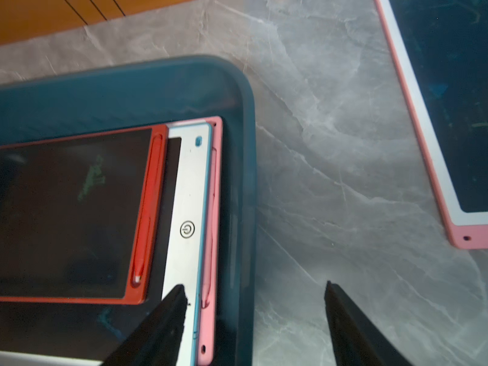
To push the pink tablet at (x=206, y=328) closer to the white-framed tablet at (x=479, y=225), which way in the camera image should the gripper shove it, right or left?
right
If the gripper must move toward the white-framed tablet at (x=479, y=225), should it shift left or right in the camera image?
right
